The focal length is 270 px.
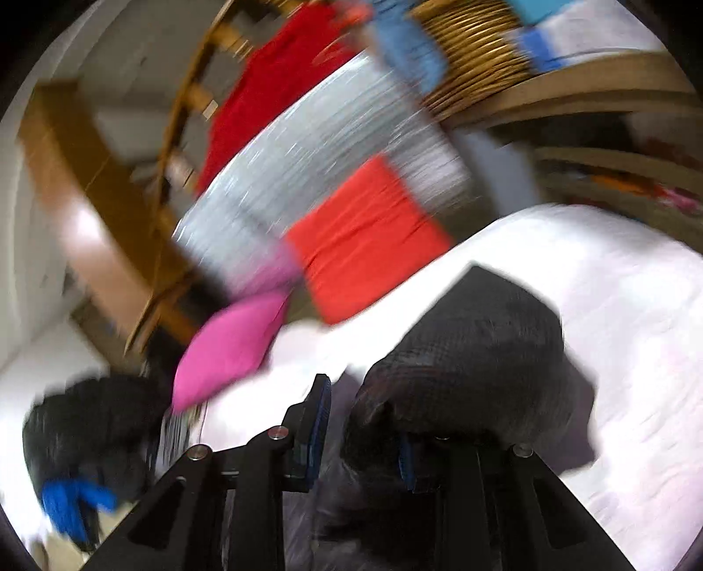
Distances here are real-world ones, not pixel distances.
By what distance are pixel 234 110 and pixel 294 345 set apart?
2.551ft

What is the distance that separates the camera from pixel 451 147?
672 millimetres

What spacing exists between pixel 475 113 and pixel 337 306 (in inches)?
23.32

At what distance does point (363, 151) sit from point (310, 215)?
0.255m

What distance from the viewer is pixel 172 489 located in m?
0.045

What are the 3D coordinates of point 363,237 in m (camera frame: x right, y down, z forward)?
(0.019, -0.186, 0.703)

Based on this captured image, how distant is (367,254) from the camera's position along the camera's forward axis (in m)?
0.690

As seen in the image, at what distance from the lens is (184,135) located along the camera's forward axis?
0.726 meters

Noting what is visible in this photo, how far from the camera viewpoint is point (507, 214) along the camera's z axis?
787mm

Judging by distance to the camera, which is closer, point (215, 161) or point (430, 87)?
point (430, 87)

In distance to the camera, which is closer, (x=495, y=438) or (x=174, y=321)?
(x=495, y=438)

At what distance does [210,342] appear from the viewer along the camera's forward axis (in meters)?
0.629

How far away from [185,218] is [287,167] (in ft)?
1.412

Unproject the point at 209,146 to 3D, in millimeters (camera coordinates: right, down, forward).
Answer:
(-503, -553, 702)

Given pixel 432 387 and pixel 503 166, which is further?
pixel 503 166

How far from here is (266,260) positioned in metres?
0.916

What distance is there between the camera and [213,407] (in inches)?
24.60
